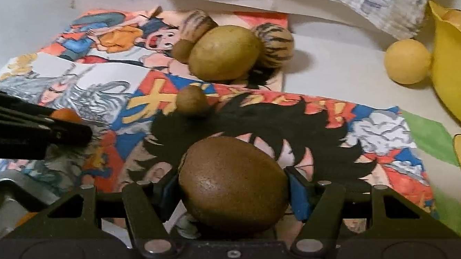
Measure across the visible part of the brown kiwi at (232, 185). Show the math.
Real size ≈ 5.2 cm
Opposite edges: (179, 185), (288, 185)
Size in pixels = 288 - 179 = 109 px
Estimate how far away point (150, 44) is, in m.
0.328
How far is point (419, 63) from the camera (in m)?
0.240
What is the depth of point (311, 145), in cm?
19.8
